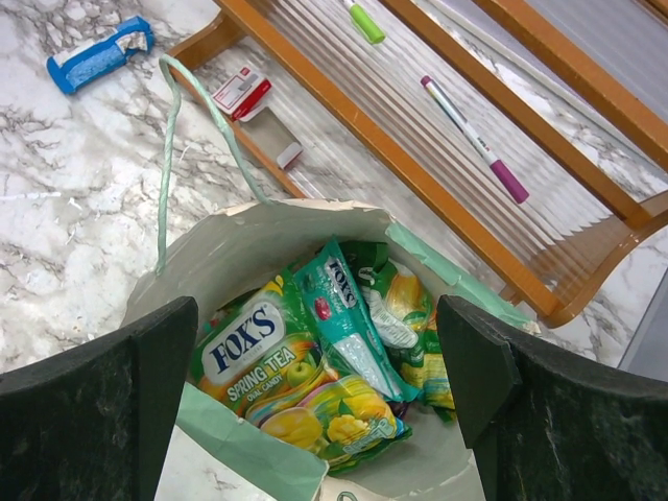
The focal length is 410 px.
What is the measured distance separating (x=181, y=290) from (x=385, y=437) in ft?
0.551

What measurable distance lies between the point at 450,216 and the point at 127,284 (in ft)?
1.127

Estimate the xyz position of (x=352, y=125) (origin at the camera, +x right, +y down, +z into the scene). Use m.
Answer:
(0.014, -0.110, 0.357)

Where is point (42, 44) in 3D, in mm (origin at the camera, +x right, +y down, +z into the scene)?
(-368, -260, 508)

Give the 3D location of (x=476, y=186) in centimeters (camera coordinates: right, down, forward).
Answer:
(17.7, -8.3, 51.7)

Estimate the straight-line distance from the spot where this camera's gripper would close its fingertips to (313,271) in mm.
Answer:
179

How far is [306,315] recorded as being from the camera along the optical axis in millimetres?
282

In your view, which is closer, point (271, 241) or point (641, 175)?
point (271, 241)

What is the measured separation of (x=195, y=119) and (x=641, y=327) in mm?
615

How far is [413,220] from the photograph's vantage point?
1.656 feet

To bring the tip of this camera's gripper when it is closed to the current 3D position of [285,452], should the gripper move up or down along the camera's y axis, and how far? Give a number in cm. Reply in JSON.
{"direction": "down", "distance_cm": 8.1}

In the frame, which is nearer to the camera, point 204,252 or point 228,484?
point 204,252

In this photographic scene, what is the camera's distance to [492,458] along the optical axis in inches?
3.97

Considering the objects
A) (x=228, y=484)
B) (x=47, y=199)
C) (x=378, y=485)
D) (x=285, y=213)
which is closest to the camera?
(x=285, y=213)

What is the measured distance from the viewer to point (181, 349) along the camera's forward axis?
0.131 metres

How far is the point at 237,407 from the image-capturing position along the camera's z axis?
0.313 meters

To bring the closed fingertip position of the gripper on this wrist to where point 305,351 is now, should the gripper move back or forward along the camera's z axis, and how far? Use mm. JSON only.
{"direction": "forward", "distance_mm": 136}

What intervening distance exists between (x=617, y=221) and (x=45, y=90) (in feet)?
2.110

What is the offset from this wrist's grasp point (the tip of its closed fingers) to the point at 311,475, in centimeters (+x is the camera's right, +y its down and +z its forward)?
(-0.6, 9.5, 5.9)

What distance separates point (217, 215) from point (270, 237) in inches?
3.24

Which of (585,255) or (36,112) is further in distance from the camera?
(36,112)

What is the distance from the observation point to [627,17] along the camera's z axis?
24.6 cm

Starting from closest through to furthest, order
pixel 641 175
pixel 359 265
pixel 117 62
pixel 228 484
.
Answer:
1. pixel 359 265
2. pixel 228 484
3. pixel 117 62
4. pixel 641 175

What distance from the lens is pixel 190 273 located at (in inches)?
9.84

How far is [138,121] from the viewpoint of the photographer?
1.628ft

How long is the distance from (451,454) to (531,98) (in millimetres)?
508

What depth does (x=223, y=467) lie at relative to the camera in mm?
408
